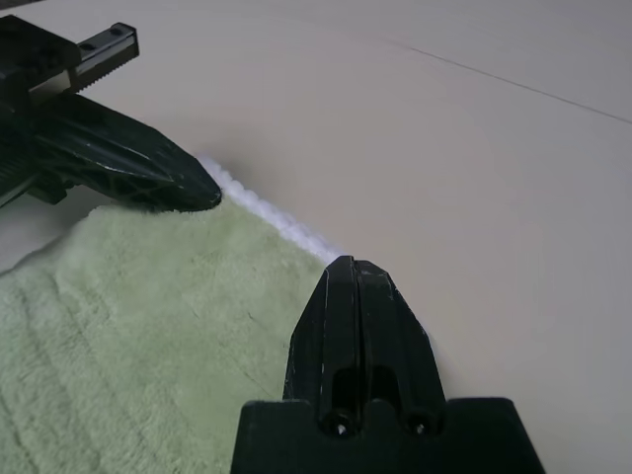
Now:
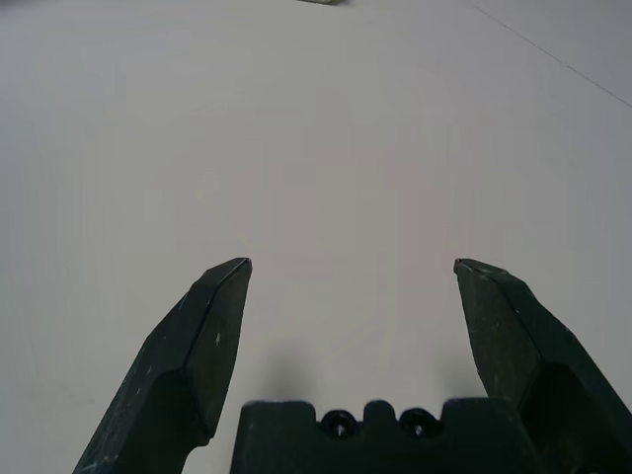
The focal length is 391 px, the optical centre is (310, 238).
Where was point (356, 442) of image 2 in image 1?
on the gripper
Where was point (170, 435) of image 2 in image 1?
on the gripper
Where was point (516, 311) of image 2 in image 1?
on the gripper
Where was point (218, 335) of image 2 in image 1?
on the gripper
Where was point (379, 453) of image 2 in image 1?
on the gripper
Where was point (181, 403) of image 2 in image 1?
on the gripper
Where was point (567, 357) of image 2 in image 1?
on the gripper
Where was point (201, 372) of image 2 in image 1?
on the gripper
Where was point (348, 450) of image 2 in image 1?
on the gripper
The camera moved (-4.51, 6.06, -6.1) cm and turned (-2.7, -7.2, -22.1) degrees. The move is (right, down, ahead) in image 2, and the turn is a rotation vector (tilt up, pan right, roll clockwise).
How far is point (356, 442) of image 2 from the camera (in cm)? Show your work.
In image 1: it moves with the camera, so can't triangulate
Depth ~ 5.8 cm
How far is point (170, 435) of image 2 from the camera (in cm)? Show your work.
In image 1: it moves with the camera, so can't triangulate
Depth ~ 7.5 cm
